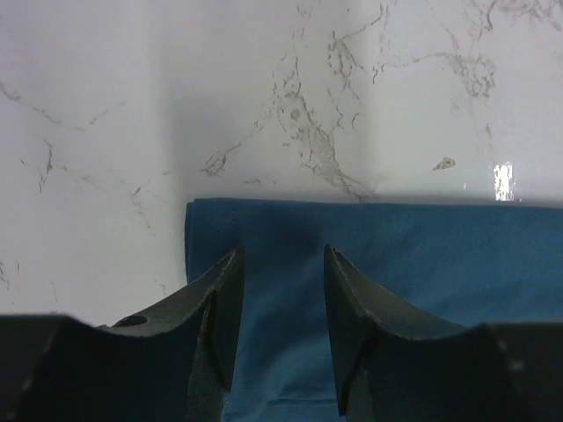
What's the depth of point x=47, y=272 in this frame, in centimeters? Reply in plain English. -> The camera is separated from point x=47, y=272 by 15.5 centimeters.
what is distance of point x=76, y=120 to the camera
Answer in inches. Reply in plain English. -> Point x=76, y=120 sits 5.7 inches from the camera.
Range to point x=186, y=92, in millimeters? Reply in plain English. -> The estimated depth of point x=186, y=92 from the camera is 147 millimeters.
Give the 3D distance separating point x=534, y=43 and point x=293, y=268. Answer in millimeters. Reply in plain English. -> The Euclidean distance from point x=534, y=43 to point x=293, y=268 measures 154 millimeters.
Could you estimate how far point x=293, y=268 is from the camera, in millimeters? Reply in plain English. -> The depth of point x=293, y=268 is 163 millimeters.
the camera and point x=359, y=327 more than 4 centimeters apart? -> yes
